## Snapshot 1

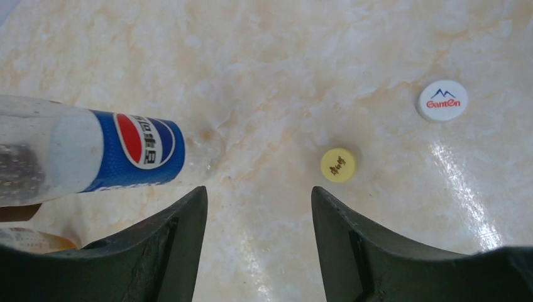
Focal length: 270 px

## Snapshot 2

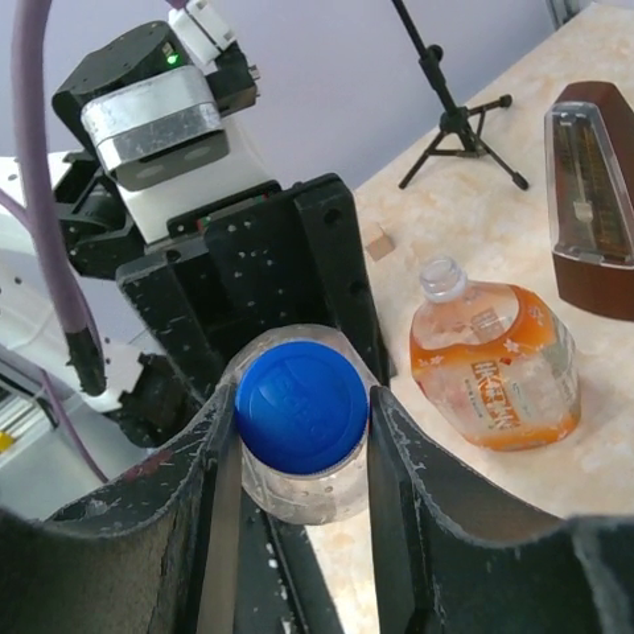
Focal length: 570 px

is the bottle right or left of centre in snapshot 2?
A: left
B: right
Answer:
B
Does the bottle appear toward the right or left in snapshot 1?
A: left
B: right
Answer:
A
